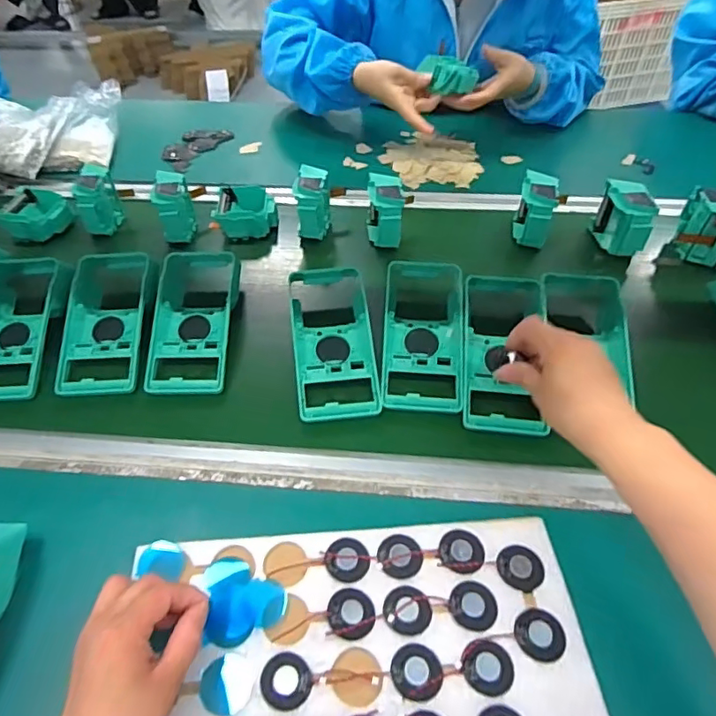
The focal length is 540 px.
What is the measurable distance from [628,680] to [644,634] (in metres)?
0.03

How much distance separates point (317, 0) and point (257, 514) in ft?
2.65

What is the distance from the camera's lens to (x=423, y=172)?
83.4cm

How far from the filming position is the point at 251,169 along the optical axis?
2.815 feet

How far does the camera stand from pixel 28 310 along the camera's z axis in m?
0.65

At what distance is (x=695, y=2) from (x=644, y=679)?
3.487 ft

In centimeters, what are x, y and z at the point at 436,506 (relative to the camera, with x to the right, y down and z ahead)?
(6.6, 12.6, 47.2)

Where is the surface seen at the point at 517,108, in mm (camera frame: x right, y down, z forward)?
(262, -412, 904)

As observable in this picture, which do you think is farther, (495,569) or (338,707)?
(495,569)

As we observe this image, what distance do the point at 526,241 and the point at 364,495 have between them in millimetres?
406

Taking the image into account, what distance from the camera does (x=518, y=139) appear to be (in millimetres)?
948

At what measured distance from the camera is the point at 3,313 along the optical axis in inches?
23.92

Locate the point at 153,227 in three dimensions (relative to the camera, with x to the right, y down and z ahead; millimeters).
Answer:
(-298, -190, 775)

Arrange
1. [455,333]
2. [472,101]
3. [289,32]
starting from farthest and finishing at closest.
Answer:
[289,32]
[472,101]
[455,333]

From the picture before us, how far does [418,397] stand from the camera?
540 mm

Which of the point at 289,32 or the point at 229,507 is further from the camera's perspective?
the point at 289,32

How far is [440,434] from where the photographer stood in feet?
1.72

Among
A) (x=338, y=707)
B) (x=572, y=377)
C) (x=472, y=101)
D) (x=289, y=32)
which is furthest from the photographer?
(x=289, y=32)

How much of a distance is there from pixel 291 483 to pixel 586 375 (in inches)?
10.15

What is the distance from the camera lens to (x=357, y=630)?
15.46 inches

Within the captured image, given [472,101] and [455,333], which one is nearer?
[455,333]

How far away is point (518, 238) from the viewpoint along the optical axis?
71.1 cm

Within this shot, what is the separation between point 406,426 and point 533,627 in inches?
7.79
